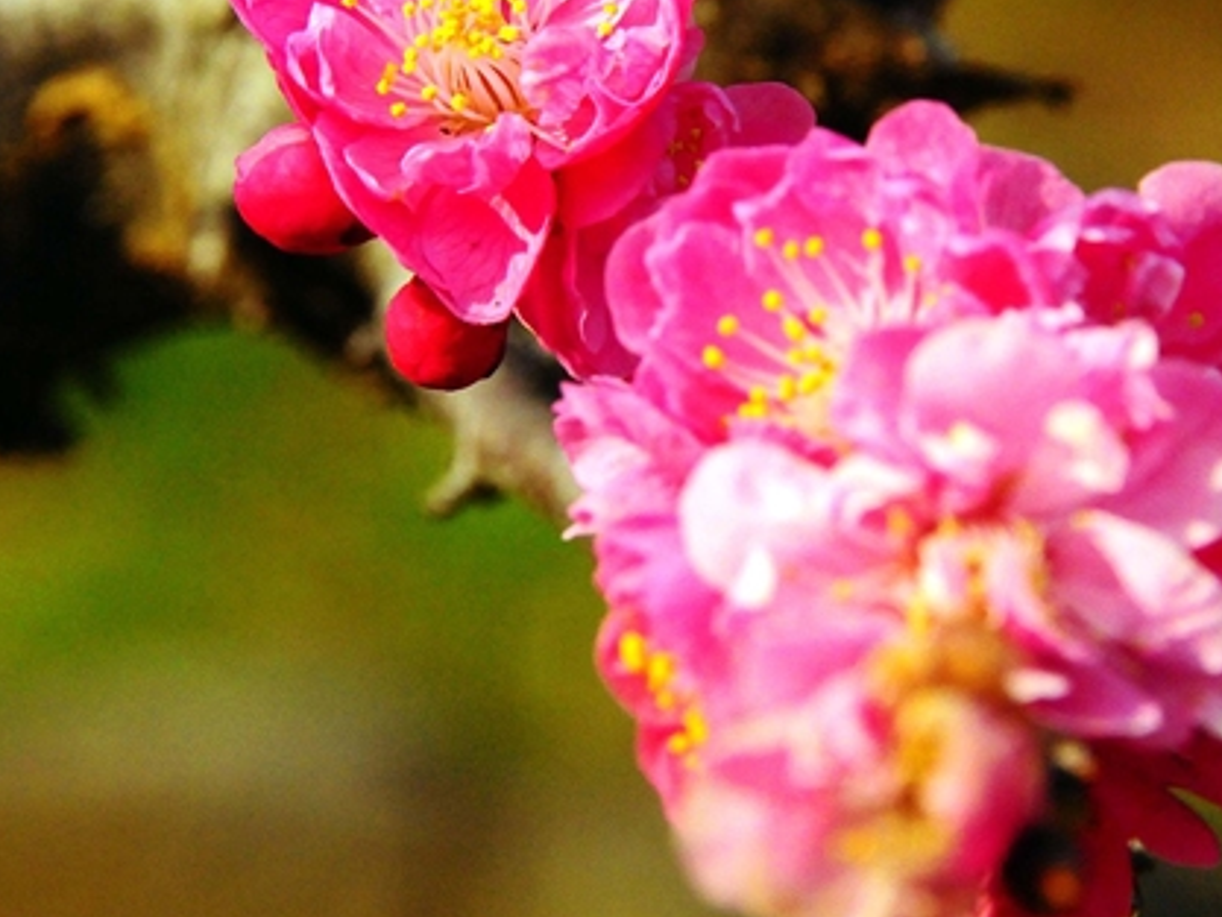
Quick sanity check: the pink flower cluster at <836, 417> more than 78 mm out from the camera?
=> yes
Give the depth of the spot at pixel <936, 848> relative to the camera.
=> approximately 134 mm
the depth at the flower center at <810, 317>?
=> approximately 152 mm
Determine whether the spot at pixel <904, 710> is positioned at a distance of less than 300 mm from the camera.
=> yes
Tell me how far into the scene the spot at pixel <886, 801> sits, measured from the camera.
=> approximately 135 mm
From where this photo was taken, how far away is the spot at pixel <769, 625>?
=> approximately 138 mm
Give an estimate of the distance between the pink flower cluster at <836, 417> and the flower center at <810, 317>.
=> approximately 11 mm
